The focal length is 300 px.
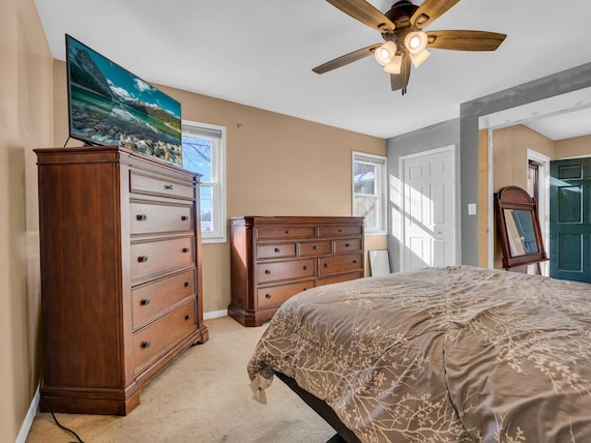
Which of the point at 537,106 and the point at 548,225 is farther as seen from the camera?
the point at 548,225

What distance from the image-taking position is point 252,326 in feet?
9.92

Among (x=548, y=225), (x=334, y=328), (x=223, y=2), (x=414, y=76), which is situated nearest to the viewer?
(x=334, y=328)

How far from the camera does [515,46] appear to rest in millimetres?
2307

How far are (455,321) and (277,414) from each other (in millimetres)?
1194

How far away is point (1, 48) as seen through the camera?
4.61ft

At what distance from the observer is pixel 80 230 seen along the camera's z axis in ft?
5.59

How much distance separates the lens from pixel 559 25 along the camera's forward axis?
205 centimetres

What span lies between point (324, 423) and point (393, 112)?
346cm

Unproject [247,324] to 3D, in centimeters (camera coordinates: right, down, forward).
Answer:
(-47, 103, 303)

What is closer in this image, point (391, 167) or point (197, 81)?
point (197, 81)

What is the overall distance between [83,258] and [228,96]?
2291mm

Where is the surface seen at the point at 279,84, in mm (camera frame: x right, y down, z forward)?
(-148, -1373, 3008)

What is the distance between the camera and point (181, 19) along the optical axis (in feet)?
6.75

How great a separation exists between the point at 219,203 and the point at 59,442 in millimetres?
2335

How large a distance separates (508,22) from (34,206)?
3.33m

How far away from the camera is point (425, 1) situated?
1453mm

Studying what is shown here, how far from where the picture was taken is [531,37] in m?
2.19

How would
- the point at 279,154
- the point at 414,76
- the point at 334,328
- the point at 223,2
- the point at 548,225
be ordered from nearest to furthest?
1. the point at 334,328
2. the point at 223,2
3. the point at 414,76
4. the point at 279,154
5. the point at 548,225

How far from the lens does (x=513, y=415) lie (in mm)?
645

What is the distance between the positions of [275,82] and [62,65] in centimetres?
182

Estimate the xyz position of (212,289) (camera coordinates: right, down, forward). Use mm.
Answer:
(-904, 747, 3345)

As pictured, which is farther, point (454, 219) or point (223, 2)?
point (454, 219)
